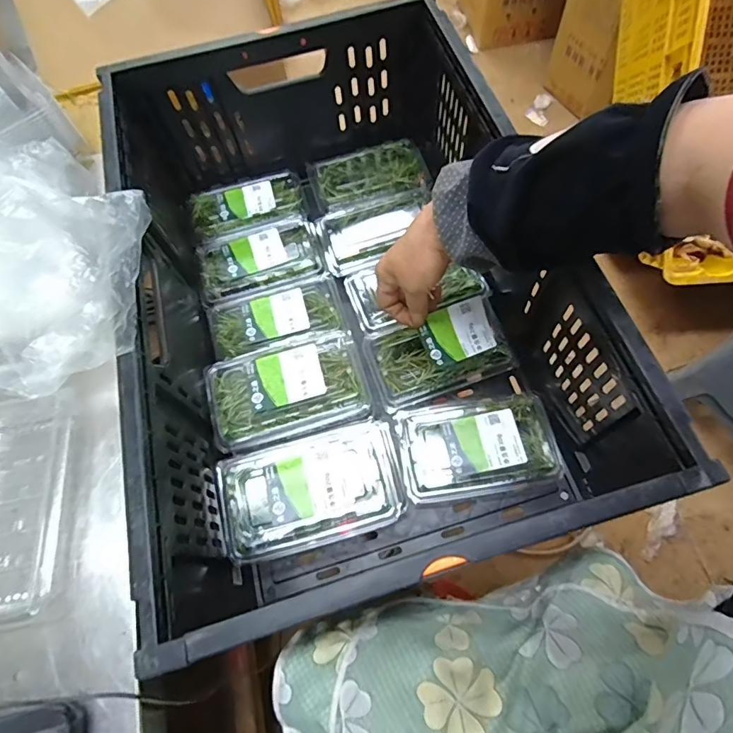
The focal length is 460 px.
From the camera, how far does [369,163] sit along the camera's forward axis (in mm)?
697

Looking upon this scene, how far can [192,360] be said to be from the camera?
0.521 meters

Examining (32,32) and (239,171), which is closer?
(239,171)

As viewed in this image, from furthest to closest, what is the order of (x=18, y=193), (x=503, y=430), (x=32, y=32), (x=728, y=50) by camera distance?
(x=728, y=50) → (x=32, y=32) → (x=503, y=430) → (x=18, y=193)

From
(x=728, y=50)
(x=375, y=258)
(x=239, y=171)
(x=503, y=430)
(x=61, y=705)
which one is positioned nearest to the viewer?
(x=61, y=705)

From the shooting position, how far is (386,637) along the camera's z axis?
1.280ft

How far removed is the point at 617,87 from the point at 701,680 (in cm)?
102.6

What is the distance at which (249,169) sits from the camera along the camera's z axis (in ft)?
2.214

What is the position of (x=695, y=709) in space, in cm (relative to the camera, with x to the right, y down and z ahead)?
(14.1, 14.6, 19.5)

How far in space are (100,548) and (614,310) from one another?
44.2cm

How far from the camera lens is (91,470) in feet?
1.284

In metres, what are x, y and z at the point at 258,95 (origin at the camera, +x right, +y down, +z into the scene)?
(-0.137, -0.344, 0.584)

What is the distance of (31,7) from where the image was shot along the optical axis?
765 millimetres

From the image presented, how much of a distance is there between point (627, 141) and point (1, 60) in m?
0.629

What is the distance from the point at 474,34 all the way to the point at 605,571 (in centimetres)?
150.3

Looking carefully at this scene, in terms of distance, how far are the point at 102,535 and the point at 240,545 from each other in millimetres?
118

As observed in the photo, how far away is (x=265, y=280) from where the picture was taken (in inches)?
23.73

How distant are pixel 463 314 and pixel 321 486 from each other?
23.6 cm

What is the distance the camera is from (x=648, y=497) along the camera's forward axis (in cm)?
29.9

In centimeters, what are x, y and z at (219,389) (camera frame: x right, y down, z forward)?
(-15.6, 2.5, 49.7)

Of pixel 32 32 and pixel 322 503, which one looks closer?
pixel 322 503

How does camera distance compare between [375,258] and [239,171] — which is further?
[239,171]

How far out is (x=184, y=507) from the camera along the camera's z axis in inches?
15.21
